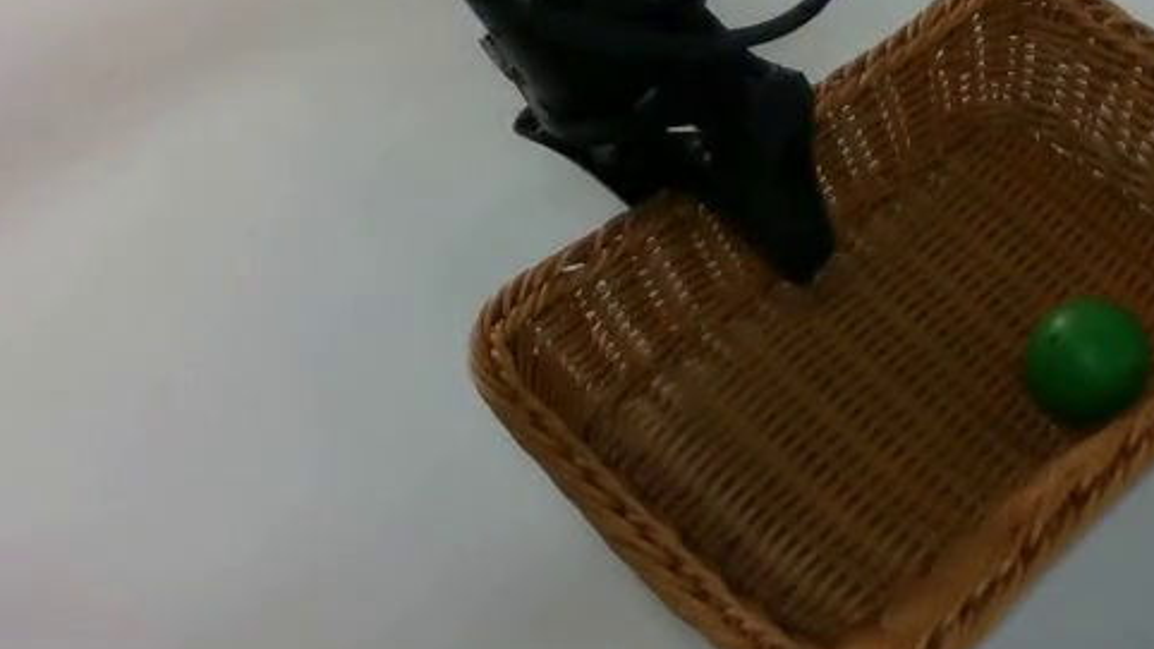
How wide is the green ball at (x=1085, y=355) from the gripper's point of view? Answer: around 0.042 metres
